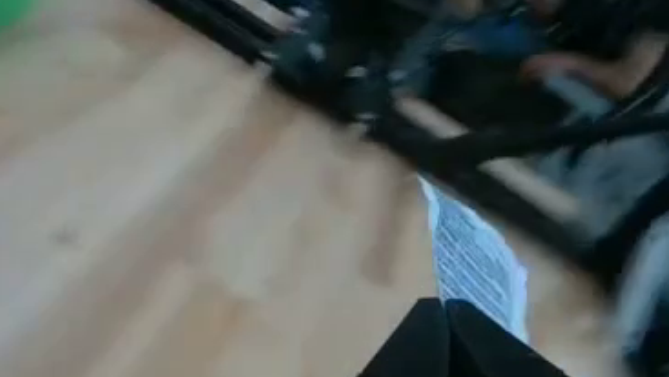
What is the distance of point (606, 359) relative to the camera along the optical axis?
49.8cm

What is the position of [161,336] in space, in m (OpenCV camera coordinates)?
(-0.086, 0.075, 0.301)

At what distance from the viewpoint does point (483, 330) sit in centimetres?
8.7

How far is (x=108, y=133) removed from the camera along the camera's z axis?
0.410m

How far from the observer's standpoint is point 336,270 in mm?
411

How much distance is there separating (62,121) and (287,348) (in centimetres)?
20.7

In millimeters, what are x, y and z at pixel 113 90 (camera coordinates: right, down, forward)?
(-160, -71, 454)

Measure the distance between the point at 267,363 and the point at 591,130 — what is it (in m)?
0.402

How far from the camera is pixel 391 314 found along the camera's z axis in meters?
0.403

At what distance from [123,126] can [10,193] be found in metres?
0.109

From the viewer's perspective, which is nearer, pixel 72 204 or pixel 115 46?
pixel 72 204

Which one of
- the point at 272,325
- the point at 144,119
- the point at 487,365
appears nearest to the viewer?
the point at 487,365

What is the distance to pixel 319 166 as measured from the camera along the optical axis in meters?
0.515

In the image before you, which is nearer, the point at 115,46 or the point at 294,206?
the point at 294,206

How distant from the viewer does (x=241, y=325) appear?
333mm

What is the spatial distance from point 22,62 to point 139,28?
0.141 m

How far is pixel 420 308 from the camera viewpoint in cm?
9.9

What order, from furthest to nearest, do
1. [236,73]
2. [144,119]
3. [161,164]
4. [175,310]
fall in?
[236,73] > [144,119] > [161,164] > [175,310]

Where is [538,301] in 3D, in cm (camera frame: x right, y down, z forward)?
(18.7, 10.4, 52.1)

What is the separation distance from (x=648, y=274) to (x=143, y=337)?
0.480 meters

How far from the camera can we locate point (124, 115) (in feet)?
1.429

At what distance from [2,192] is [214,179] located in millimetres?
134

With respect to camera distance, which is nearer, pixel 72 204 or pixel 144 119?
pixel 72 204
